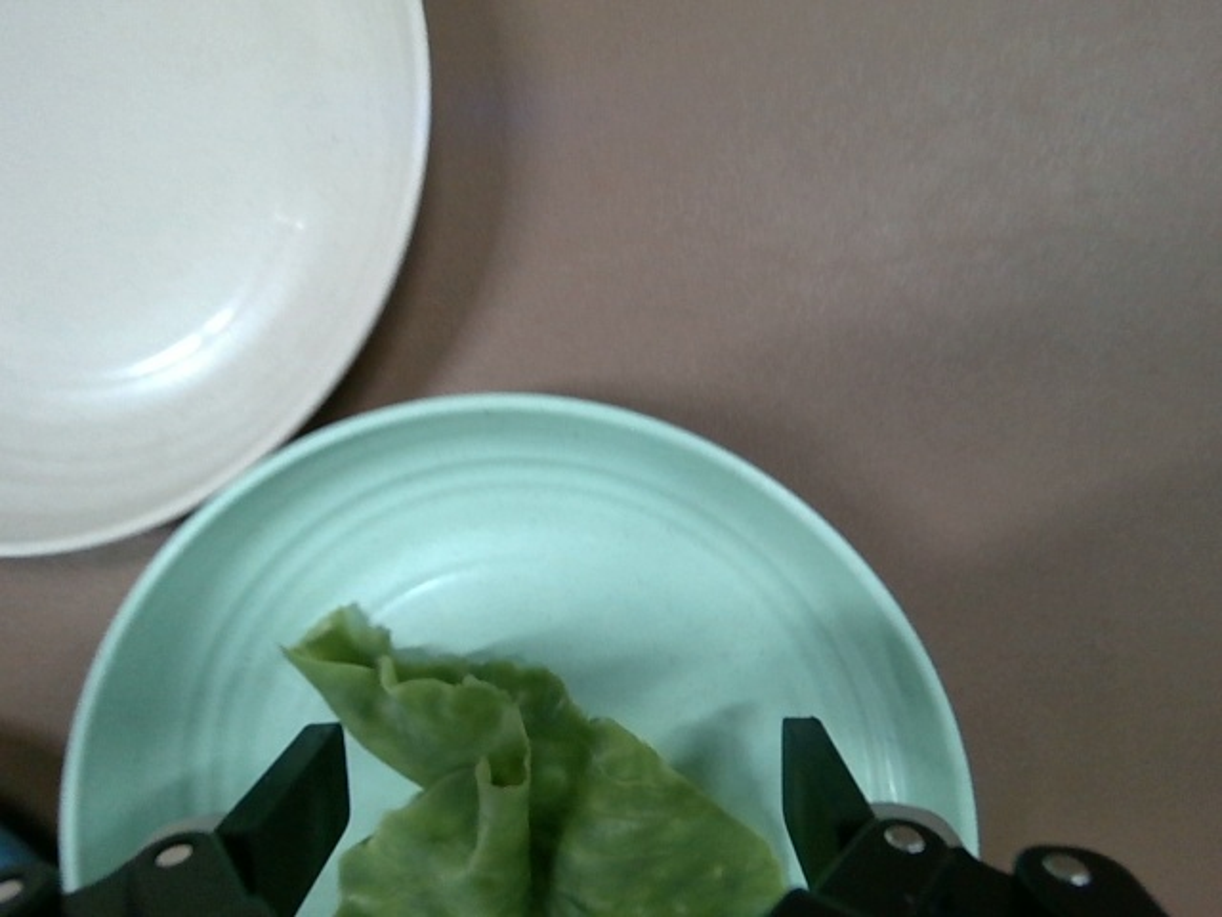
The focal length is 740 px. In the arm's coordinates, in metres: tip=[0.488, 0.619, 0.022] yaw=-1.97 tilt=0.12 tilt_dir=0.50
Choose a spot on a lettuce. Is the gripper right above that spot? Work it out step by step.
Lettuce: pixel (545, 812)
Going straight down, the gripper lands at: (567, 730)
Gap right in the picture ~ -0.005 m
Gap up in the picture ~ -0.017 m
Picture right, in the arm's axes = (cos(yaw), sin(yaw)) = (cos(-1.97), sin(-1.97)) = (-0.389, -0.921)
Picture up, in the arm's axes = (-sin(yaw), cos(yaw)) = (0.921, -0.389)
Move = gap right * picture right + gap up * picture up = -0.005 * (-0.389, -0.921) + (-0.017) * (0.921, -0.389) = (-0.014, 0.011) m
Goal = tip + move = (0.488, 0.619) + (-0.014, 0.011) = (0.474, 0.630) m
Distance to move = sqrt((-0.014)**2 + 0.011**2) = 0.018 m
Lined up (within 0.02 m)? 0.018 < 0.02, so yes
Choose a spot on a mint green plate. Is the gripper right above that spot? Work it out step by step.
Mint green plate: pixel (583, 539)
Going straight down, the gripper lands at: (567, 730)
Gap right in the picture ~ 0.003 m
Gap up in the picture ~ 0.041 m
Picture right, in the arm's axes = (cos(yaw), sin(yaw)) = (cos(-1.97), sin(-1.97)) = (-0.389, -0.921)
Picture up, in the arm's axes = (-sin(yaw), cos(yaw)) = (0.921, -0.389)
Move = gap right * picture right + gap up * picture up = 0.003 * (-0.389, -0.921) + 0.041 * (0.921, -0.389) = (0.037, -0.019) m
Goal = tip + move = (0.488, 0.619) + (0.037, -0.019) = (0.525, 0.600) m
Distance to move = sqrt(0.037**2 + (-0.019)**2) = 0.042 m
Lined up (within 0.02 m)? 0.042 >= 0.02, so no
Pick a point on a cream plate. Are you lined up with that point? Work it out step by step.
Cream plate: pixel (214, 161)
Going straight down, the gripper lands at: (567, 730)
Gap right in the picture ~ -0.083 m
Gap up in the picture ~ 0.130 m
Picture right, in the arm's axes = (cos(yaw), sin(yaw)) = (cos(-1.97), sin(-1.97)) = (-0.389, -0.921)
Picture up, in the arm's axes = (-sin(yaw), cos(yaw)) = (0.921, -0.389)
Move = gap right * picture right + gap up * picture up = -0.083 * (-0.389, -0.921) + 0.130 * (0.921, -0.389) = (0.152, 0.026) m
Goal = tip + move = (0.488, 0.619) + (0.152, 0.026) = (0.640, 0.645) m
Distance to move = sqrt(0.152**2 + 0.026**2) = 0.154 m
Lined up (within 0.02 m)? 0.154 >= 0.02, so no
